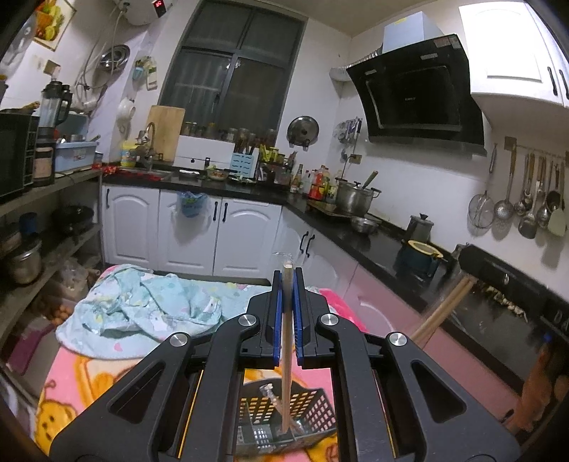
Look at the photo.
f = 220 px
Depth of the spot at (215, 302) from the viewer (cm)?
49.6 cm.
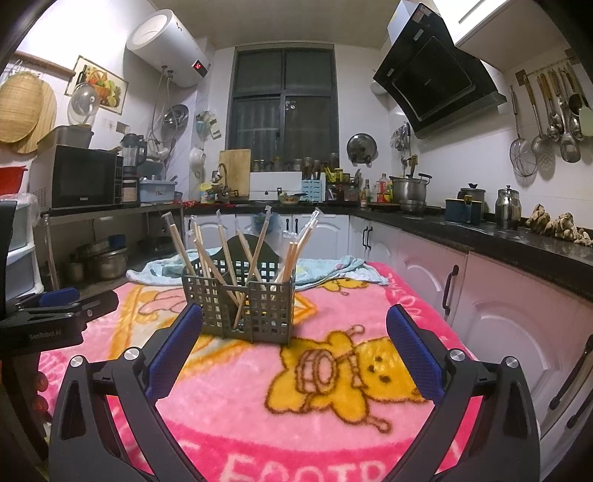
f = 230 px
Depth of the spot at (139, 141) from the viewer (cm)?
100.8 cm.
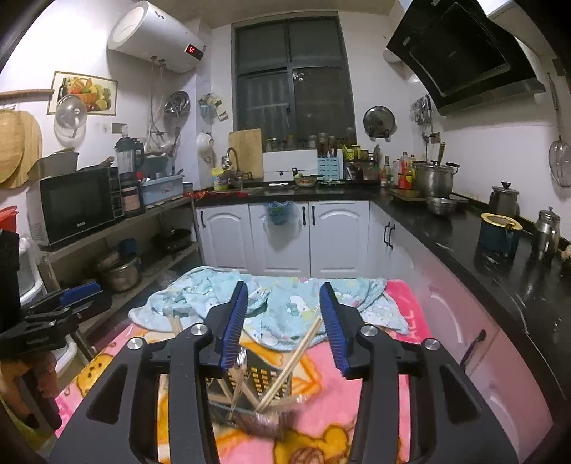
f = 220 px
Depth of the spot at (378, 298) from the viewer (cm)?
56.4 cm.
